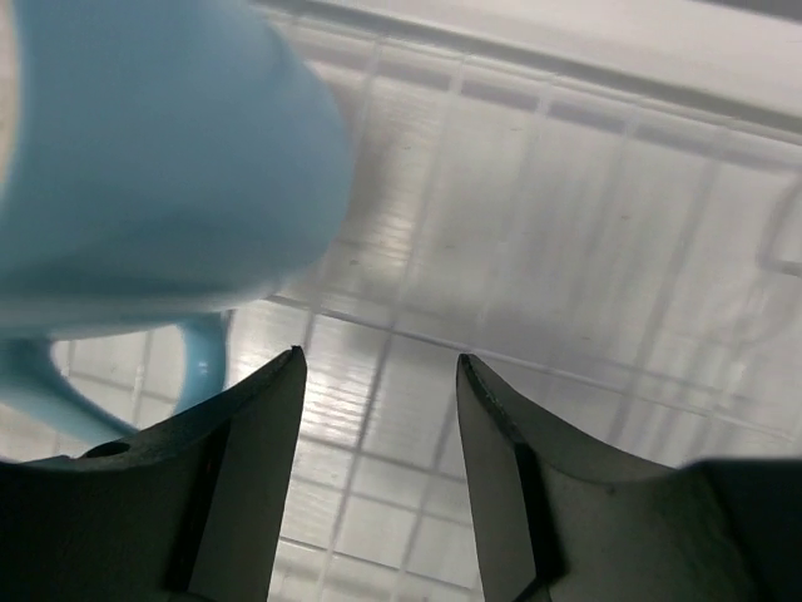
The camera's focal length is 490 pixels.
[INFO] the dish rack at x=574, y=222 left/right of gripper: right
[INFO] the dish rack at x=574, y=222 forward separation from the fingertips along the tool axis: 6.4 cm
